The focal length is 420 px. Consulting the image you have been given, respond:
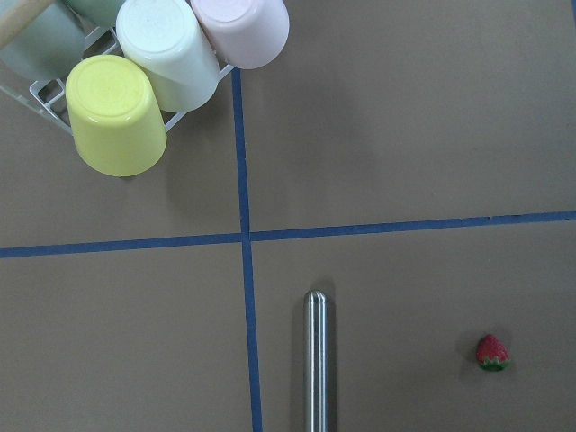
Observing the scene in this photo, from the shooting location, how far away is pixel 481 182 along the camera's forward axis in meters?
0.459

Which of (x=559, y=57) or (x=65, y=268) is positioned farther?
(x=559, y=57)

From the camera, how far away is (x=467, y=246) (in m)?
0.451

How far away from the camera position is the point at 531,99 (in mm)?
471

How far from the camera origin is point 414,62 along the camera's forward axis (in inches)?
18.44

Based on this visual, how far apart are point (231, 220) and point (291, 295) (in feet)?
0.329

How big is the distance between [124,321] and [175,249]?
0.089 meters

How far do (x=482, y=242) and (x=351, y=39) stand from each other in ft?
0.874

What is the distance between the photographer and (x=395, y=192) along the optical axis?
17.85 inches

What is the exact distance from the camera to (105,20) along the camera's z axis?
0.362 metres

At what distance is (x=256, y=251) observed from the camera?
440 millimetres

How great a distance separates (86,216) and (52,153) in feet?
0.252

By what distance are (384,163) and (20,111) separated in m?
0.394

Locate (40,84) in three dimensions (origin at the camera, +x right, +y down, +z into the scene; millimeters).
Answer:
(-263, -143, 443)

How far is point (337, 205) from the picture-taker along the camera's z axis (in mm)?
449

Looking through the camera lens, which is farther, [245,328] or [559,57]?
[559,57]

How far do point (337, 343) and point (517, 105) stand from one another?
1.083ft

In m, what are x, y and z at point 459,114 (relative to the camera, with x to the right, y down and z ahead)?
(0.190, -0.115, 0.465)

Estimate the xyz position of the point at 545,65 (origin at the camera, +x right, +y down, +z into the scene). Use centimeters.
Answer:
(29.4, -17.5, 47.5)

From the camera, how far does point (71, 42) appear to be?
1.182 ft
